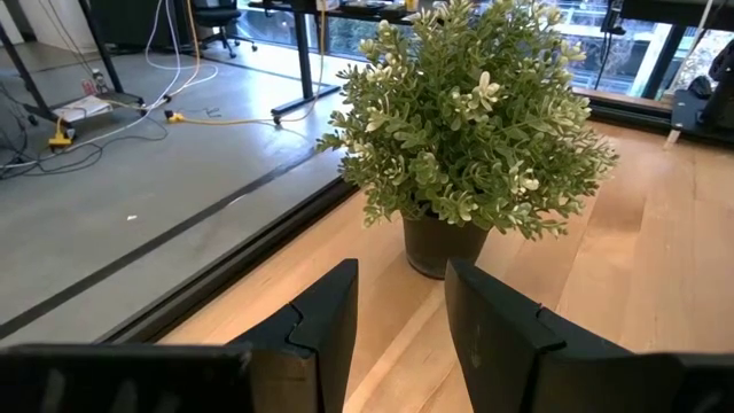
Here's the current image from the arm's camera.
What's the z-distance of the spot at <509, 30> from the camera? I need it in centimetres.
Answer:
22.4
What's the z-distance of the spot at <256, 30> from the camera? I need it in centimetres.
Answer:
387.6
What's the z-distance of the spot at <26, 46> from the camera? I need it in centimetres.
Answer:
404.1
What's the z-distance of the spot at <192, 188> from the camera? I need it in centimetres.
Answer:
197.0
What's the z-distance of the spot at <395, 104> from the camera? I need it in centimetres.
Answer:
23.0
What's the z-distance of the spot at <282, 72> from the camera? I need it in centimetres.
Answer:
353.2
